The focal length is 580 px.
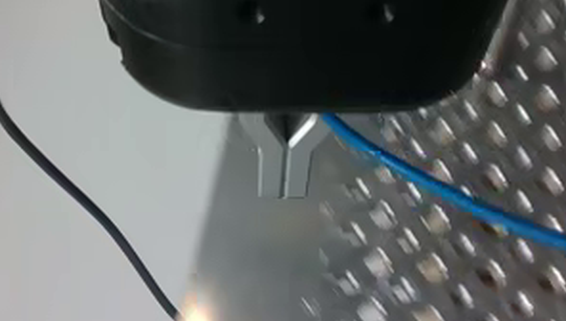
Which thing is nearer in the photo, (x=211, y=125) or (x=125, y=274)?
(x=125, y=274)

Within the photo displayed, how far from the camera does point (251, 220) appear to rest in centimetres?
24.1

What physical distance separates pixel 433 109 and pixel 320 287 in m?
0.091

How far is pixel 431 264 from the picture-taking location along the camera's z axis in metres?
0.224

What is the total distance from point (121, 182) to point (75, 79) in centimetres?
6.8

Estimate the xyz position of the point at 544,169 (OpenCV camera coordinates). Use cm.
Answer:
(10.2, 0.3, 23.6)

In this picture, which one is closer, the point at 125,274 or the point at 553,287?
the point at 553,287

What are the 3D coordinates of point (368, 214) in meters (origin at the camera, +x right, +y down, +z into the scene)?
(0.034, 0.022, 0.236)

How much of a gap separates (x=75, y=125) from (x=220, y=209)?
89mm

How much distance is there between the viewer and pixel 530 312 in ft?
0.697

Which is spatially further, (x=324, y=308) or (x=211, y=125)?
(x=211, y=125)

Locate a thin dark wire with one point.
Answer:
[20, 132]

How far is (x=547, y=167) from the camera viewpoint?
23.6 cm

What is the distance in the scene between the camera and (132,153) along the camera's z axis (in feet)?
0.866

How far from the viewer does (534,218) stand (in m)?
0.229

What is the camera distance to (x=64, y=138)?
273 mm

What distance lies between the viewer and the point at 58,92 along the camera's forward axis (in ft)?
0.939

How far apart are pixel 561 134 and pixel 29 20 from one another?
268 millimetres
